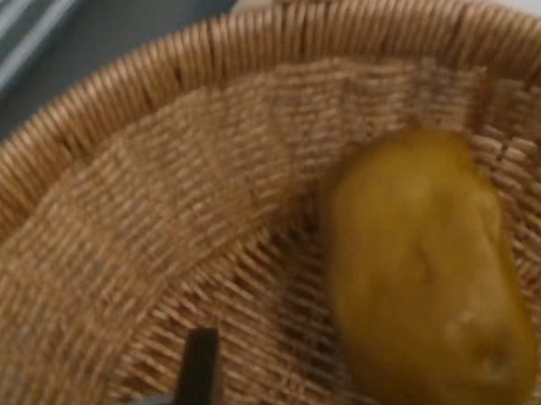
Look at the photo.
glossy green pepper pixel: not in this picture
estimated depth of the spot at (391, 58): 26.5 cm
